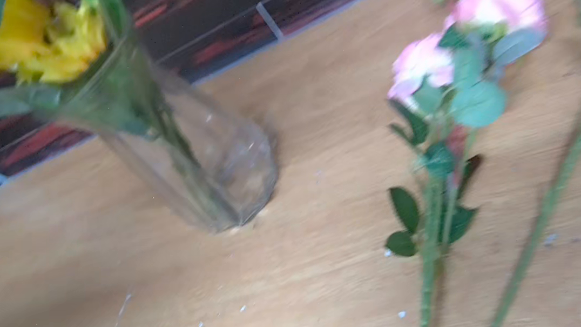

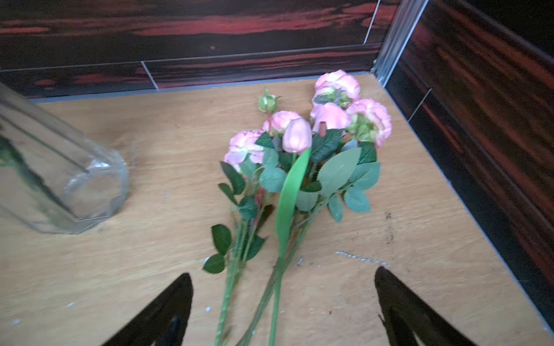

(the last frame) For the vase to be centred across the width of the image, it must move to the right.
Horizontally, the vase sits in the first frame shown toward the left.
